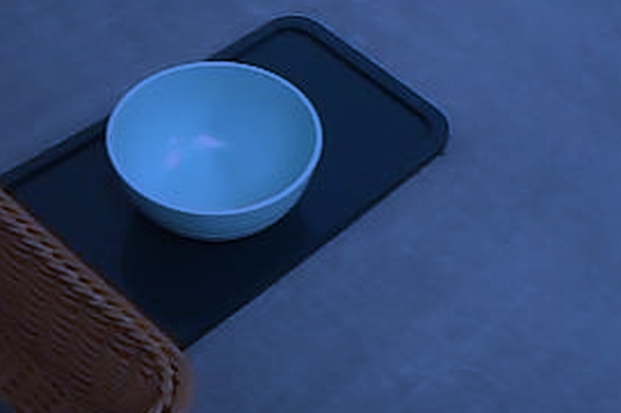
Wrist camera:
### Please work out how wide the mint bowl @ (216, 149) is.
0.122 meters

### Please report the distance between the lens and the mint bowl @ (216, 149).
0.653 meters

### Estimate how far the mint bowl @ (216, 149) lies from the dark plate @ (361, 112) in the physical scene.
0.104 meters

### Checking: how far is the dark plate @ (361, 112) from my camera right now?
0.697 meters

